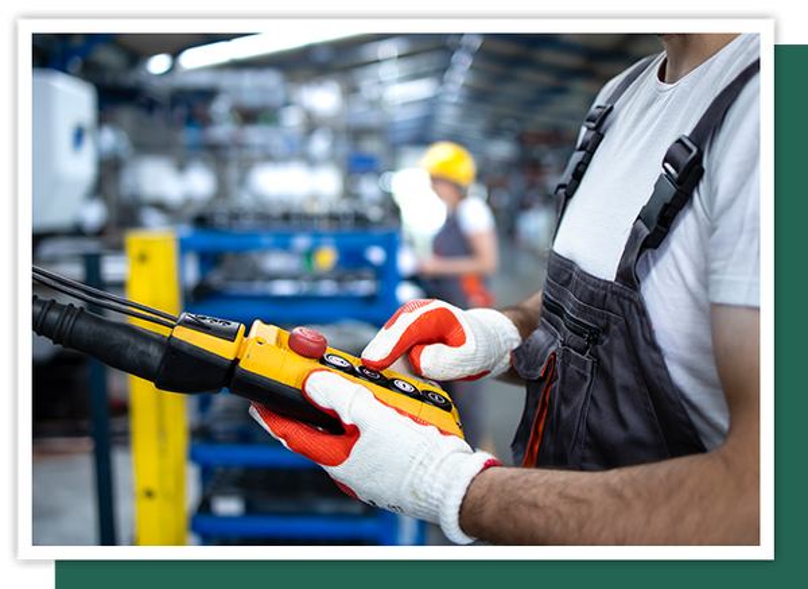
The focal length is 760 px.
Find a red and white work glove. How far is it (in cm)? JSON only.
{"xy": [381, 453], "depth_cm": 77.7}
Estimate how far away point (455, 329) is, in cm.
95.1
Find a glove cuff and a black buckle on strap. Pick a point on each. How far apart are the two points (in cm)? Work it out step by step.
Glove cuff: pixel (459, 491), depth ≈ 73.7 cm
Black buckle on strap: pixel (672, 189), depth ≈ 70.4 cm
Gap across the image ≈ 34.8 cm
Depth gap = 73.7 − 70.4 = 3.3 cm
Distance = √(gap across the image² + depth gap²) = √(34.8² + 3.3²) = 35.0 cm
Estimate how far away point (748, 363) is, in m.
0.656
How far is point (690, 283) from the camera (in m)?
0.712
